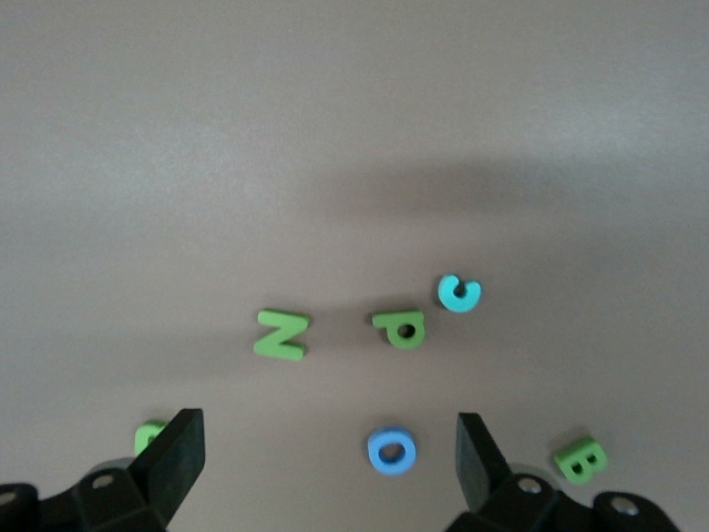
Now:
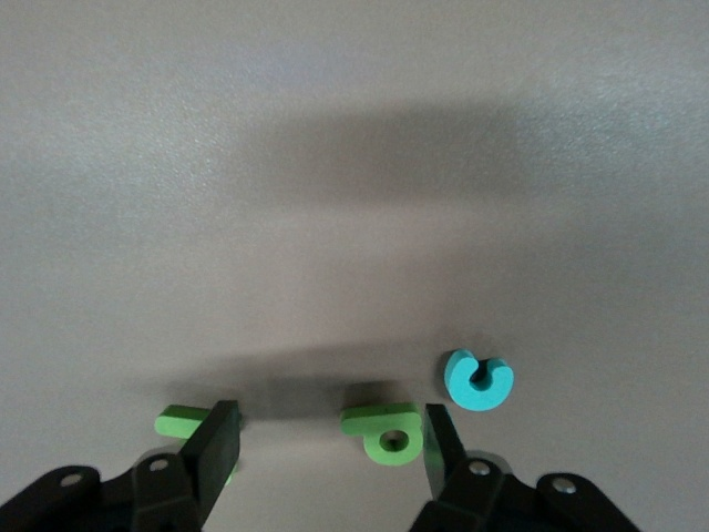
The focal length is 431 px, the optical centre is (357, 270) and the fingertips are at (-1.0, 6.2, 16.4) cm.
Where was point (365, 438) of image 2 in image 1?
[387, 328]
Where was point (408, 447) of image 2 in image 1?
[415, 336]
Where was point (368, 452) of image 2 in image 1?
[389, 339]
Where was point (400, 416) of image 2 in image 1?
[409, 314]
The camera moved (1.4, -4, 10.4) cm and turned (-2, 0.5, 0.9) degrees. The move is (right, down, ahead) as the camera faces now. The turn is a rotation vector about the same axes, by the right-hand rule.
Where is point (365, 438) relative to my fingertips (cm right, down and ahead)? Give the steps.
Same point in image 1: (387, 328)
Lens distortion: small
Without the rotation = (387, 328) rotated by (2, -0.5, -0.9) degrees = (384, 312)
Disparity in y = 312 − 438 = -126 px
Pixels from centre = 312 − 270 = 42 px
Depth = (focal length × move down − pixels from centre × move ahead) ÷ disparity = (431 × (-4) − 42 × 10.4) ÷ (-126) = (-1724 − 436.8) ÷ (-126) = -2160.8 ÷ (-126) = 17.1 cm
Right of the camera = (x − centre x) × depth ÷ focal length = (365 − 357) × 17.1 ÷ 431 = 0.3 cm
Down from the camera = (y − centre y) × depth ÷ focal length = (438 − 270) × 17.1 ÷ 431 = 6.7 cm
Offset = (right, down, depth) − fingertips = (0.3, 6.7, 17.1) − (-1.0, 6.2, 16.4) = (1.3, 0.5, 0.7) cm
Is that point where the fingertips would close? maybe
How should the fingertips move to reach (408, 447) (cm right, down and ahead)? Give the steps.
Same point in image 1: (415, 336)
Lens distortion: small
Without the rotation = (415, 336) rotated by (2, -0.5, -0.9) degrees = (412, 320)
Disparity in y = 320 − 447 = -127 px
Pixels from centre = 320 − 270 = 50 px
Depth = (focal length × move down − pixels from centre × move ahead) ÷ disparity = (431 × (-4) − 50 × 10.4) ÷ (-127) = (-1724 − 520) ÷ (-127) = -2244 ÷ (-127) = 17.7 cm
Right of the camera = (x − centre x) × depth ÷ focal length = (408 − 357) × 17.7 ÷ 431 = 2.1 cm
Down from the camera = (y − centre y) × depth ÷ focal length = (447 − 270) × 17.7 ÷ 431 = 7.3 cm
Offset = (right, down, depth) − fingertips = (2.1, 7.3, 17.7) − (-1.0, 6.2, 16.4) = (3.1, 1.1, 1.3) cm
Is that point where the fingertips would close? maybe
